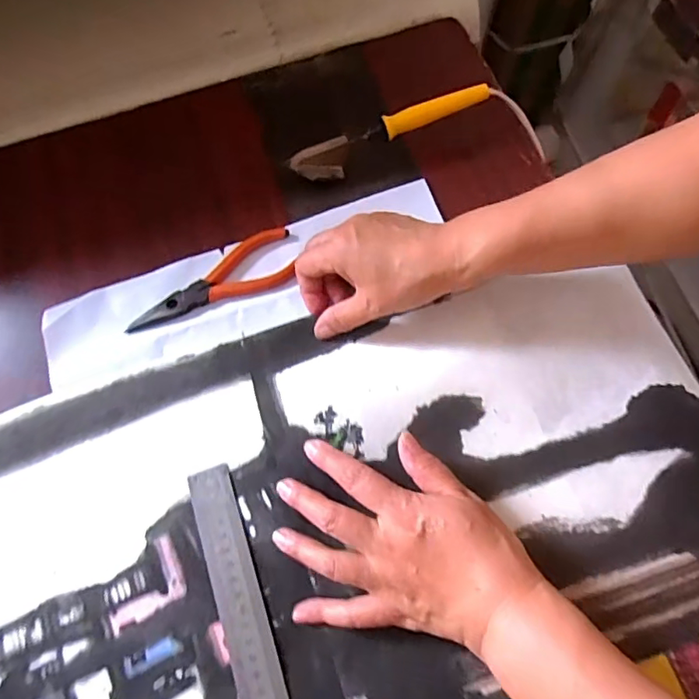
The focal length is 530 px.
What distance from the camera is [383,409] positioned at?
39.4 cm

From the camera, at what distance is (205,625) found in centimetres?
35.5

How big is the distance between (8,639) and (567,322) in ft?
1.512

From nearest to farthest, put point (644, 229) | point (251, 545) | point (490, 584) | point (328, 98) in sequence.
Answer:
point (490, 584)
point (644, 229)
point (251, 545)
point (328, 98)

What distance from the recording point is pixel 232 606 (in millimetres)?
359

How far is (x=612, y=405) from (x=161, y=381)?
0.342 metres

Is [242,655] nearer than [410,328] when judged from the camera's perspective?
Yes

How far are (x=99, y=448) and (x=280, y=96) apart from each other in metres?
0.371

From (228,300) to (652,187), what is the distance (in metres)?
0.312

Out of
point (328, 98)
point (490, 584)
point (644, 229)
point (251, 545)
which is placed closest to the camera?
point (490, 584)

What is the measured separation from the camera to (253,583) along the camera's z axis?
36.4 cm

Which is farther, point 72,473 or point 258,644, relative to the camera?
point 72,473

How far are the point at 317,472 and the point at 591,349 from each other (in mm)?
228

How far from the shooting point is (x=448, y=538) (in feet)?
1.036

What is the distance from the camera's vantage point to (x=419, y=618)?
0.321m

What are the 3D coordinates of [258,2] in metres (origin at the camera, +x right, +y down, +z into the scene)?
(-0.094, -0.358, 0.551)

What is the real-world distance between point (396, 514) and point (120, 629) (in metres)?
0.204

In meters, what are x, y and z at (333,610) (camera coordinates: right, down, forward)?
(-0.010, 0.169, 0.345)

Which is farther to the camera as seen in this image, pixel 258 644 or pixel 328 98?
pixel 328 98

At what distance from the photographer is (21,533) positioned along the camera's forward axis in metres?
0.385

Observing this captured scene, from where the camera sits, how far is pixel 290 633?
0.353 m

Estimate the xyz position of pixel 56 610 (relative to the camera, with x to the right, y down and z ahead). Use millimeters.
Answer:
(-200, 178, 364)

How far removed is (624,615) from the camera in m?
0.349
